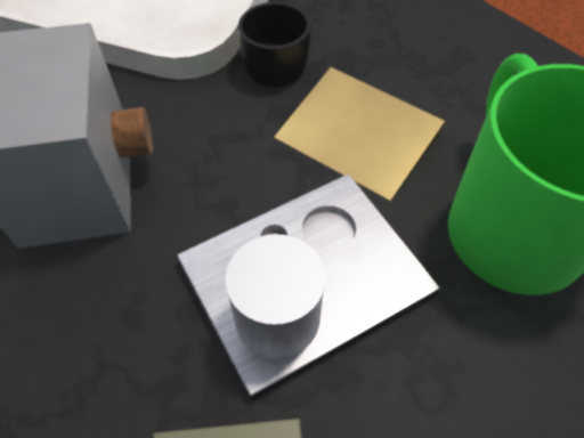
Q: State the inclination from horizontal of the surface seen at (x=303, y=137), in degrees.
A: About 10°
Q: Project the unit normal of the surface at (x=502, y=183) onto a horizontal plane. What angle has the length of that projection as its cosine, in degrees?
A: About 1°
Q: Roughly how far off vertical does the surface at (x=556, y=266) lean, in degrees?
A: About 2°
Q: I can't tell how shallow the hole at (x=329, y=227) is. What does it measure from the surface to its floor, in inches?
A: About 0.2 inches
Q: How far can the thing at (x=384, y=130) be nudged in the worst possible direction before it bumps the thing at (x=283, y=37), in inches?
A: About 0.7 inches
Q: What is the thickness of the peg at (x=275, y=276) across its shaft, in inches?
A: About 1.9 inches
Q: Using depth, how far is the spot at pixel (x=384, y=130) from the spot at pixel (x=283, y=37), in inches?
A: About 4.6 inches
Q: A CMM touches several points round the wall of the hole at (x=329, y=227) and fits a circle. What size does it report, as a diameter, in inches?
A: About 1.3 inches
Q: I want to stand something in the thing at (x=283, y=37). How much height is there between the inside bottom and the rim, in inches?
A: About 1.2 inches
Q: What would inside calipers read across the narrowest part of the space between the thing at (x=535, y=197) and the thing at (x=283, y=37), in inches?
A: About 5.1 inches
